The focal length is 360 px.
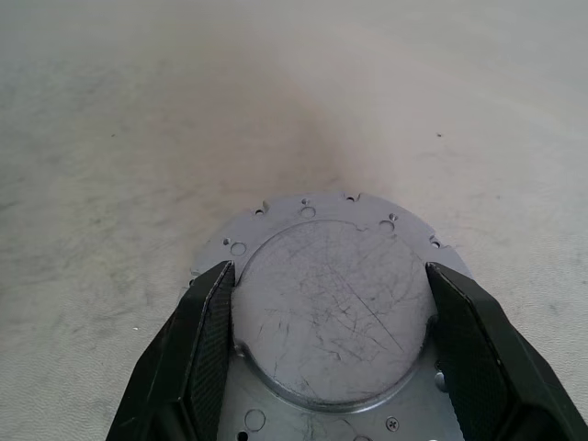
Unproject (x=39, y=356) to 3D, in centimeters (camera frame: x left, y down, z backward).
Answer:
(9.5, 5.3, -13.4)

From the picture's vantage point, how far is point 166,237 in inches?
6.78

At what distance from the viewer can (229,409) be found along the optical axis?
0.281 feet

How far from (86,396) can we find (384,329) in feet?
0.35

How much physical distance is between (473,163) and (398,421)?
0.16m

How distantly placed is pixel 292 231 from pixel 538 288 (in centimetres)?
11.3

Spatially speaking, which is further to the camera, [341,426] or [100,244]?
[100,244]

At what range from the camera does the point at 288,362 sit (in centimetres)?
8.7

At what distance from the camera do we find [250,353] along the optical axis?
8.9 cm

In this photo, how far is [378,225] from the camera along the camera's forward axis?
0.11 m

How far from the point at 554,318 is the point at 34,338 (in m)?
0.20

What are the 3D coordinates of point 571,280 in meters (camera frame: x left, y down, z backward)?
(-0.119, 0.028, -0.153)

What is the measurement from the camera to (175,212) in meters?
0.18

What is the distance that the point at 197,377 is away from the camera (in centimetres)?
6.8

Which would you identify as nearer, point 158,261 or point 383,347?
point 383,347

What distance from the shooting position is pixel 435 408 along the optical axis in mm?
84

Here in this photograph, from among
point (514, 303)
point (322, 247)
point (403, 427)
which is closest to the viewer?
point (403, 427)

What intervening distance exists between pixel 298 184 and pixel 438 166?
7.8 centimetres

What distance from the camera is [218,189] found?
19.3cm

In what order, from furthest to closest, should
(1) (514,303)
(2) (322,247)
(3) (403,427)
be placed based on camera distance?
(1) (514,303) > (2) (322,247) > (3) (403,427)

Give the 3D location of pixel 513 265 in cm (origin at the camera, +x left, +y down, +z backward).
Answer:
(-9.7, 2.1, -15.9)

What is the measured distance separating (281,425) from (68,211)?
0.16m

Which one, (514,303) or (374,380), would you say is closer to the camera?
(374,380)
